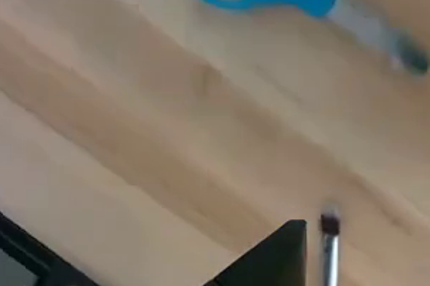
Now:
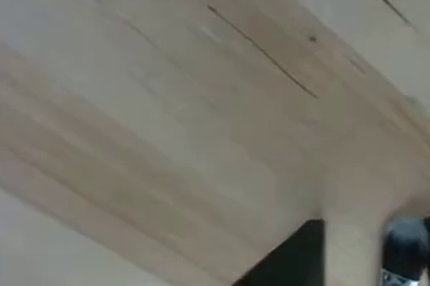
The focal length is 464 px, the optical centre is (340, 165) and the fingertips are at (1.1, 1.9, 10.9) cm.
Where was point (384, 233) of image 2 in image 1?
[319, 213]
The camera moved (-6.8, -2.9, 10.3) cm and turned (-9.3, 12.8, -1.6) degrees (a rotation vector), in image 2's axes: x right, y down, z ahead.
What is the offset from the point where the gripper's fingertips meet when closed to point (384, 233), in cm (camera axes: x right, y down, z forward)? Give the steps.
In image 1: (319, 213)
Lens distortion: small
Without the rotation = (319, 213) rotated by (9.3, -12.8, 1.6) degrees = (212, 135)
Parallax in x = 212 - 384 = -172 px
Pixels from centre = 212 - 340 = -128 px
Depth = (focal length × move right - pixels from centre × move ahead) / parallax = (464 × (-6.8) - (-128) × 10.3) / (-172) = (-3155.2 - (-1318.4)) / (-172) = -1836.8 / (-172) = 10.7 cm
Right of the camera = (x - centre x) × depth / focal length = (384 - 340) × 10.7 / 464 = 1.0 cm
Down from the camera = (y - centre y) × depth / focal length = (233 - 165) × 10.7 / 464 = 1.6 cm
From the fingertips = (right, down, depth) - fingertips = (1.0, 1.6, 10.7) - (1.1, 1.9, 10.9) = (-0.1, -0.3, -0.2) cm
Between the fingers? yes
